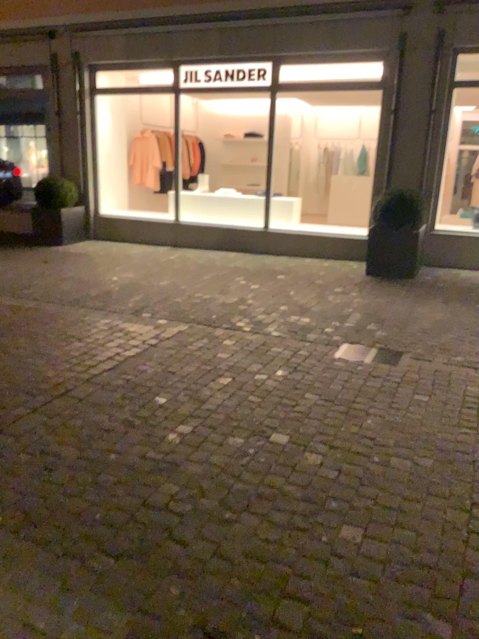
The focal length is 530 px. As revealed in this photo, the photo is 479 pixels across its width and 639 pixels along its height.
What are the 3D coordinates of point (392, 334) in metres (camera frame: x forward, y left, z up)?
(4.59, -1.31, -0.19)

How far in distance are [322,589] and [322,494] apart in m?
0.52

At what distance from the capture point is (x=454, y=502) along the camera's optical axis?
2.28m

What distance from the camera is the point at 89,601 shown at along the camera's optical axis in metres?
1.76

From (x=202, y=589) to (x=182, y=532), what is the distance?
0.29 m

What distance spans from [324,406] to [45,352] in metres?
2.12

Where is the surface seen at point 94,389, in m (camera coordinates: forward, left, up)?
(3.34, 0.90, -0.48)

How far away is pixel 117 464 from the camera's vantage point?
2.53 m

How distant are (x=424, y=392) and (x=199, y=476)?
1.70m

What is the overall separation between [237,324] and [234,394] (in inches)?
59.2

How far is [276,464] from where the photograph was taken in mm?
2545

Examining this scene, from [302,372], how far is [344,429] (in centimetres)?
86

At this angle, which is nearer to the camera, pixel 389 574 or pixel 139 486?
pixel 389 574

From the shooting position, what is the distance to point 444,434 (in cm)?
285

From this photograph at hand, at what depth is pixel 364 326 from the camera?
4781 millimetres

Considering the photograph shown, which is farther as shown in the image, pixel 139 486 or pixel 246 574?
pixel 139 486

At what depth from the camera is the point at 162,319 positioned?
4.85m

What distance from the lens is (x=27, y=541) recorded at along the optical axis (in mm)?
2027

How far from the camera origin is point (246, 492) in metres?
2.34

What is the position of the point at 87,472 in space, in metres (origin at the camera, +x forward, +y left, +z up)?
(2.47, 0.70, -0.74)
